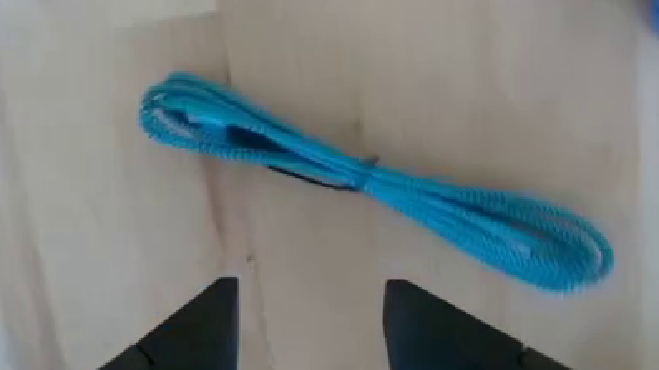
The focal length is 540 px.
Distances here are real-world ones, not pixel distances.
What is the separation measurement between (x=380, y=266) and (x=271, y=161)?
57 millimetres

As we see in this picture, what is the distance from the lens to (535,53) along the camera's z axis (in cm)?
19.2

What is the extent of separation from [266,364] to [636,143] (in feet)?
0.511

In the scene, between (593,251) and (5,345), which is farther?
(5,345)

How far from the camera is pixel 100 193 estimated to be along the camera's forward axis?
0.205 meters

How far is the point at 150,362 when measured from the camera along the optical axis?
0.214 ft

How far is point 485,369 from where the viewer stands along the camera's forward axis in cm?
7.1

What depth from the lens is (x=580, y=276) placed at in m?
0.193

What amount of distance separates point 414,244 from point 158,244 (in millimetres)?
99

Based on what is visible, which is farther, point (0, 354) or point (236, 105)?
point (0, 354)

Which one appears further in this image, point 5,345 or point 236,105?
point 5,345

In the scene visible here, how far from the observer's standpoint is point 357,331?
0.209 meters

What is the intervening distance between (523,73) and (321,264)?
0.098 metres

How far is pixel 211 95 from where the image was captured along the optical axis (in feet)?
0.626

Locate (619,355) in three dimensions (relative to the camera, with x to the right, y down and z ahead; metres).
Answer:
(0.105, 0.063, 0.206)

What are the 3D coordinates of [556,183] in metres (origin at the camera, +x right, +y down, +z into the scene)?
(0.079, 0.000, 0.198)

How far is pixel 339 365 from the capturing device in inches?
8.30
